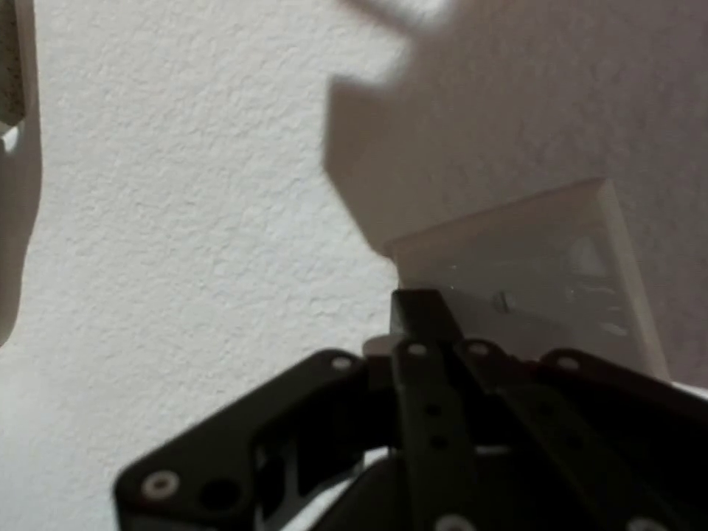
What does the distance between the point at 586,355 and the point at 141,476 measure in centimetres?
9.6

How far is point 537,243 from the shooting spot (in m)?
0.164

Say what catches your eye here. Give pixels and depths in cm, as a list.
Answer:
- light switch plate [541, 266]: 16.2 cm

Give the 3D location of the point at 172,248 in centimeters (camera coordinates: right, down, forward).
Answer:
(-8.9, -0.9, 26.1)

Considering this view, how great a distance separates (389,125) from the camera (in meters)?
0.194

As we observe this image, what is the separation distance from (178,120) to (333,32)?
9.6 centimetres

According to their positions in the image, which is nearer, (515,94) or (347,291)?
(515,94)

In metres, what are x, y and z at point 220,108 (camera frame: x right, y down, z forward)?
(-0.061, -0.072, 0.244)

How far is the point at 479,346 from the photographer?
0.429 feet

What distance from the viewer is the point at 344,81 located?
205 millimetres

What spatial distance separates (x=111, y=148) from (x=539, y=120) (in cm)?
23.0

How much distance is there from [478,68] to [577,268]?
0.070m

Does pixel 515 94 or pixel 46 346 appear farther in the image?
pixel 46 346

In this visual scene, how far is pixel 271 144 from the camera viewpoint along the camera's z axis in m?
0.226

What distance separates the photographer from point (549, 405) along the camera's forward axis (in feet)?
0.332

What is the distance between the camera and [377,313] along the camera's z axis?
0.638ft

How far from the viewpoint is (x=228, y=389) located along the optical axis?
0.235m

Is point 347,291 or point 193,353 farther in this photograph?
point 193,353
